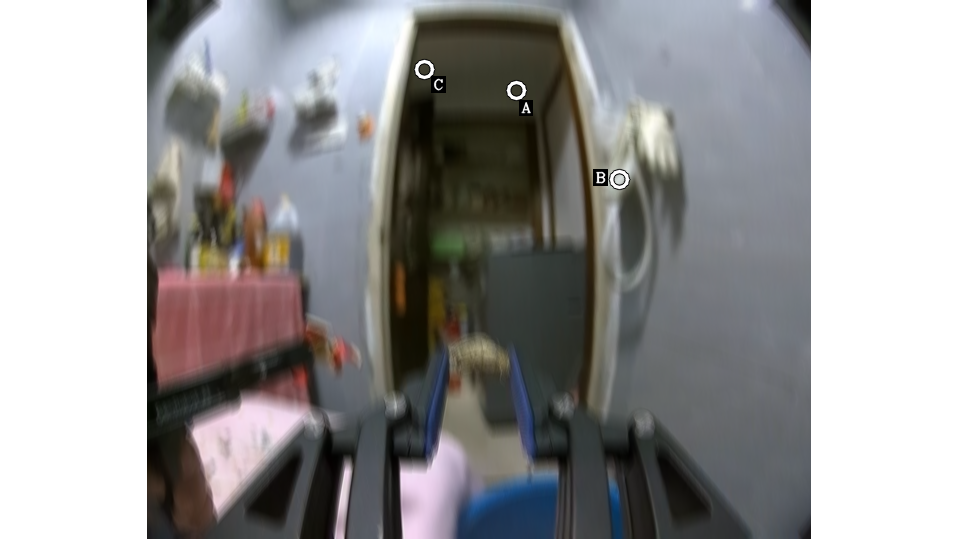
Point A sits 1.7 m from the camera.
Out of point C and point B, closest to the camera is point B.
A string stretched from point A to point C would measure 0.7 m.
